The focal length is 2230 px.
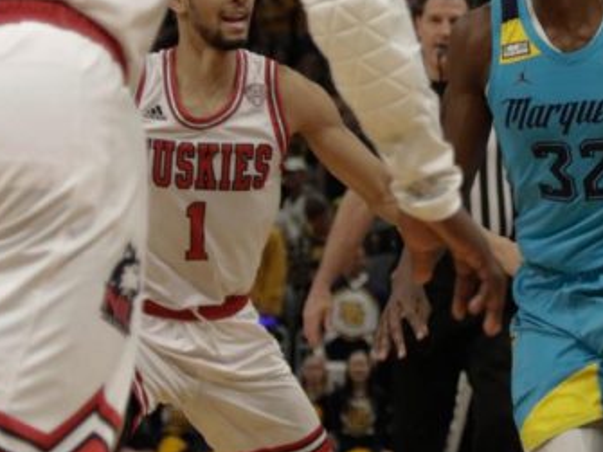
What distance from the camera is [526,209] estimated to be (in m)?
6.10

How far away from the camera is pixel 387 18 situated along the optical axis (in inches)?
124

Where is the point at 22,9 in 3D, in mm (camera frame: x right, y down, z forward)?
(-388, -301, 3124)

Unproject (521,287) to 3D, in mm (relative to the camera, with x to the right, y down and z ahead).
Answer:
(605, 169, 6128)

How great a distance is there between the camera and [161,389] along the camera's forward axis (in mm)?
6481

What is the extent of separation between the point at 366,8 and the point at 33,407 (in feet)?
2.38

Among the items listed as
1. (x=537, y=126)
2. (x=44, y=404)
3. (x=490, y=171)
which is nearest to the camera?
(x=44, y=404)

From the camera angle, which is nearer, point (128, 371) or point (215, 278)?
point (128, 371)

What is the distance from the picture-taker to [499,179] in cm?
866

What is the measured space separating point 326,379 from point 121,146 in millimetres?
12439

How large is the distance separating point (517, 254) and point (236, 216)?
86 cm

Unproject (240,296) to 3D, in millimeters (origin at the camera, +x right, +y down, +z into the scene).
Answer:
(-178, 205, 6538)

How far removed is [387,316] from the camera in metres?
6.47

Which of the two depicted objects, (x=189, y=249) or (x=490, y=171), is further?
(x=490, y=171)

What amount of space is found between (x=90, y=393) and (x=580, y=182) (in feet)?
10.0

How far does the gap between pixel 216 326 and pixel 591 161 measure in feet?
4.02

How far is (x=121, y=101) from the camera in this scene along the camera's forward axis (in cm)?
318

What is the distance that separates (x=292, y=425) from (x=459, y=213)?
293cm

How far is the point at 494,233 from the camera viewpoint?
8279 mm

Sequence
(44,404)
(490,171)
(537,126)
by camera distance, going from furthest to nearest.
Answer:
(490,171) > (537,126) > (44,404)

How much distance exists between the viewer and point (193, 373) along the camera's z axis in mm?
6395

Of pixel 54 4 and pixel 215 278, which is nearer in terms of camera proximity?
pixel 54 4

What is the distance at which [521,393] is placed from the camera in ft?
19.7
